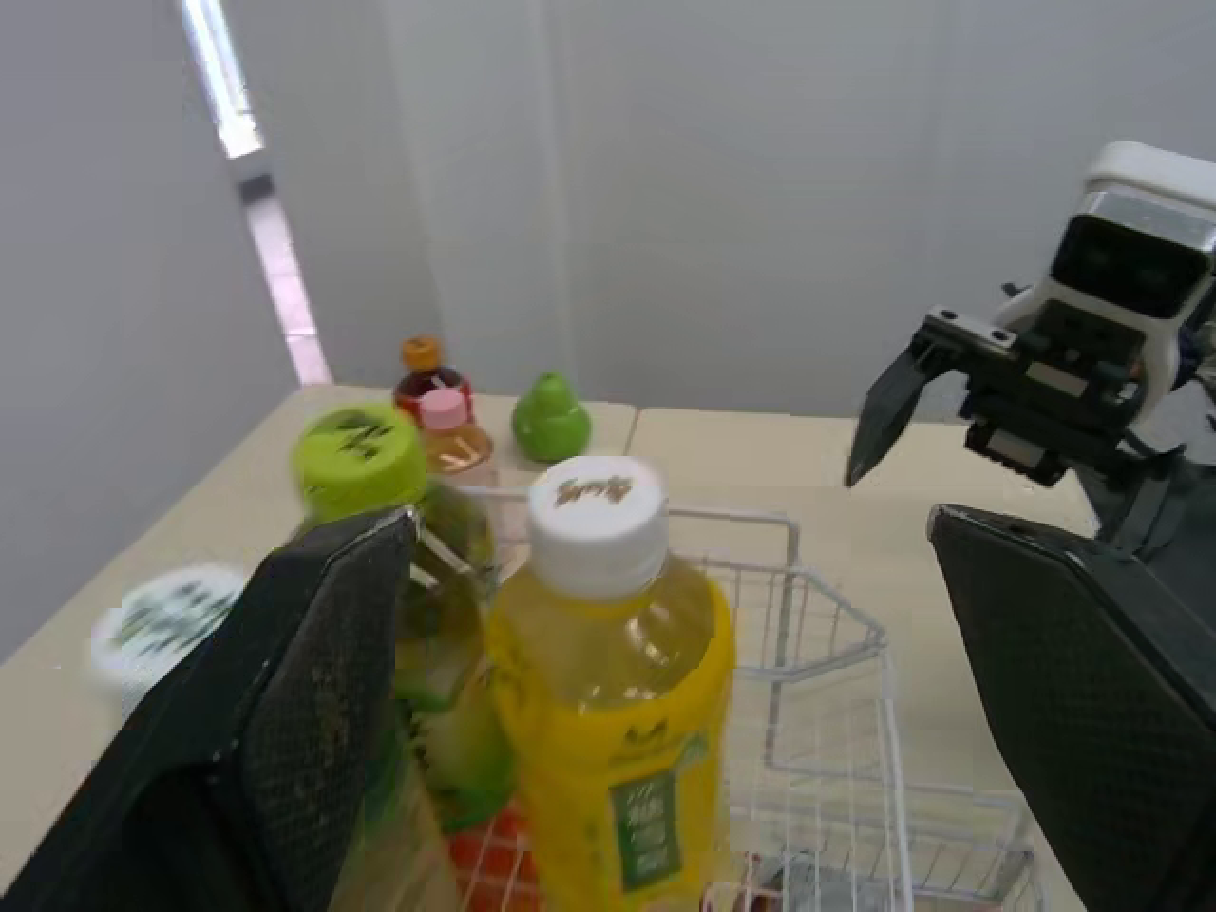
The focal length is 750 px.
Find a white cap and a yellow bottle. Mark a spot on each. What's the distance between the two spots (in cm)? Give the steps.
White cap: at (597, 508), depth: about 16.2 cm
Yellow bottle: at (610, 635), depth: about 16.8 cm
Offset across the image: about 2.9 cm
Depth offset = 16.8 - 16.2 = 0.6 cm
Distance = sqrt(offset across the image^2 + depth offset^2) = sqrt(2.9^2 + 0.6^2) = 3.0 cm
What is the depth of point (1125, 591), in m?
0.070
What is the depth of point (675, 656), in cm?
17.0
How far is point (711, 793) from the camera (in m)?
0.195
